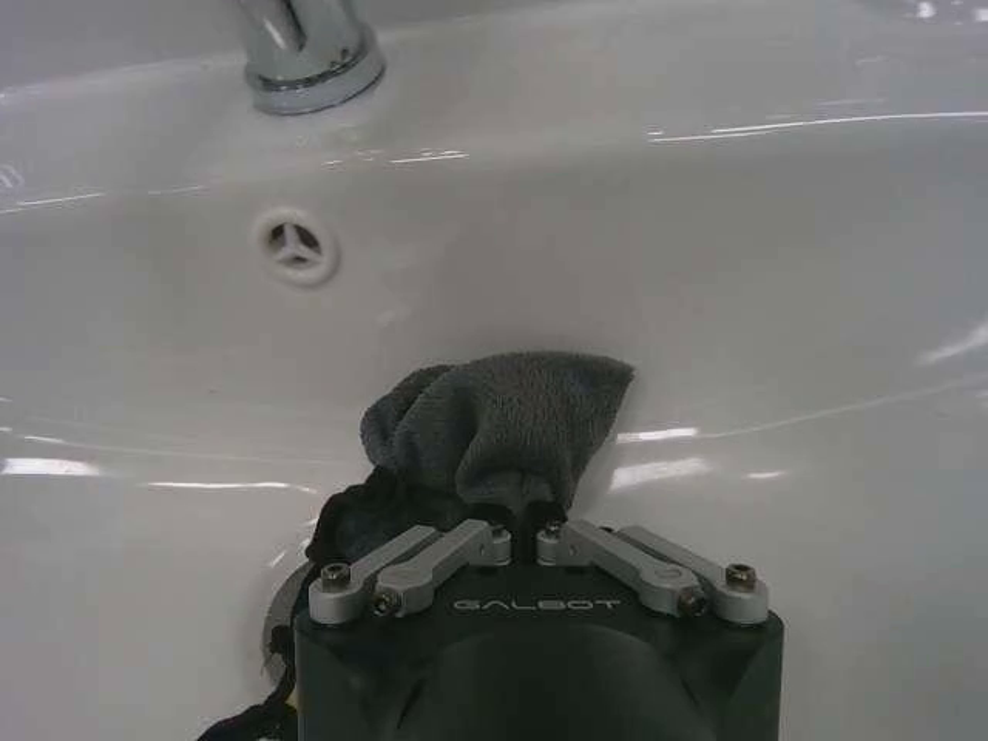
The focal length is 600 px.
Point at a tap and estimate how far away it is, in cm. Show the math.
Location: (314, 54)
Endpoints: (247, 60), (373, 37)
Apparent span = √((373 - 247)² + (60 - 37)²) = 128 px
Actual span ≈ 4.5 cm
Depth = focal length · actual span / apparent span = 600 · 4.5 / 128 = 21.1 cm
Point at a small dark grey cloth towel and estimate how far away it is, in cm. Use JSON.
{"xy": [505, 431], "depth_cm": 18.0}
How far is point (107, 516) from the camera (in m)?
0.26
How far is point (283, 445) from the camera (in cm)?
25.9
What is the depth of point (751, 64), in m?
0.19
